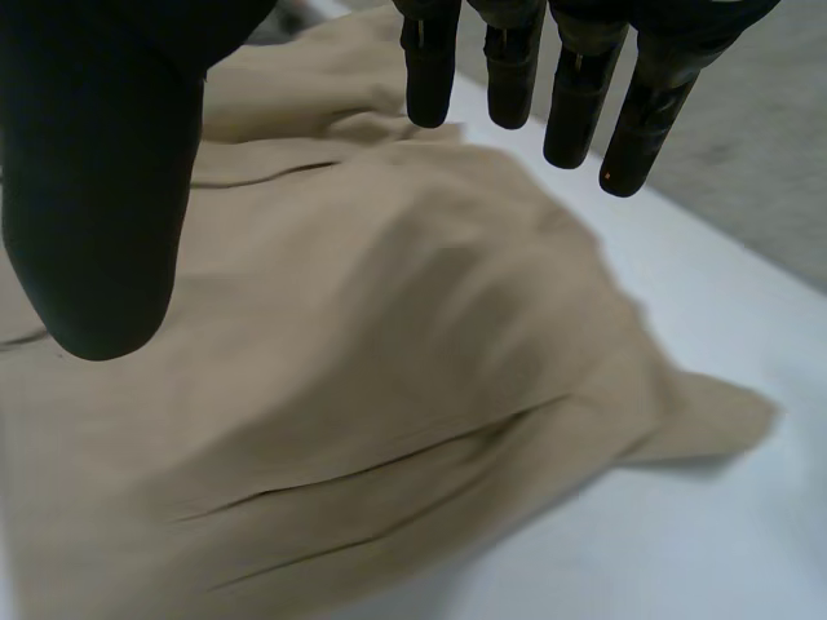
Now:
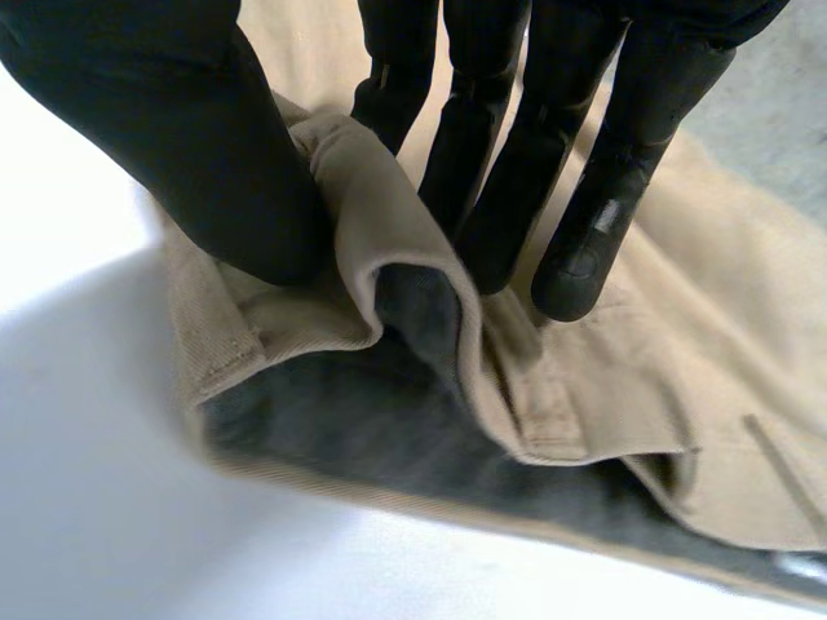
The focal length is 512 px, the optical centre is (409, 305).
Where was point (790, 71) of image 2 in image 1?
out of view
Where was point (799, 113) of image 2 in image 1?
out of view
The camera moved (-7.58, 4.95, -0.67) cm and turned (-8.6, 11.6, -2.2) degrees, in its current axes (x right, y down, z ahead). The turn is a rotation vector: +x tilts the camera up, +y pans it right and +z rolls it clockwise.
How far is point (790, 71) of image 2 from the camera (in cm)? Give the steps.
Same point in image 1: out of view, so can't triangulate
Depth ~ 57.7 cm
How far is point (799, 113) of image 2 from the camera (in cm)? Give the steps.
Same point in image 1: out of view, so can't triangulate
Depth ~ 58.8 cm
